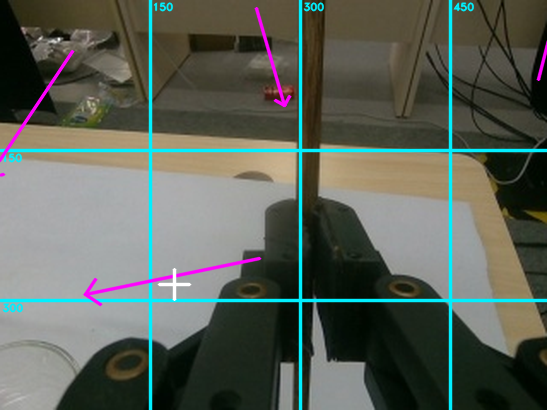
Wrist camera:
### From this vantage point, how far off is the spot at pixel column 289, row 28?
about 1.48 meters

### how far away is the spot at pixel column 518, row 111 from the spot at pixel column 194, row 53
about 1.73 meters

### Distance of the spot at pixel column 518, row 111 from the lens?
about 1.67 meters

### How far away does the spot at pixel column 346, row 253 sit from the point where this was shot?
about 0.08 meters

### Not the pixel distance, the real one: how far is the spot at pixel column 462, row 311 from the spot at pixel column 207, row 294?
about 0.19 meters

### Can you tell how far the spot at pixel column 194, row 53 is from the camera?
about 2.20 meters

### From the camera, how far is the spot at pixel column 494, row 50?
about 2.07 meters

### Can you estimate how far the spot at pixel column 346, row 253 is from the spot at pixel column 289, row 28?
about 1.58 meters

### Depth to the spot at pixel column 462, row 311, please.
about 0.27 meters

